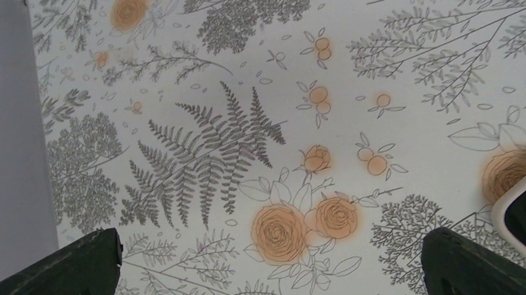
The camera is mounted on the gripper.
**Would the floral table cover at <305, 101> need to move right to be level horizontally with the gripper, the gripper staying put? Return JSON.**
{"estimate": false}

**gripper goes 20 cm forward, fingertips short of the phone case at <504, 199>? Return JSON.**
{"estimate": false}

**Which way, left or right, should the floral table cover at <305, 101> be dragged across the image to reach the phone case at <504, 199>? Return JSON.**
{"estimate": "right"}

**Answer down or up: on screen, which way is the phone case at <504, 199> from the floral table cover at <305, 101>? Return JSON.**
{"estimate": "down"}

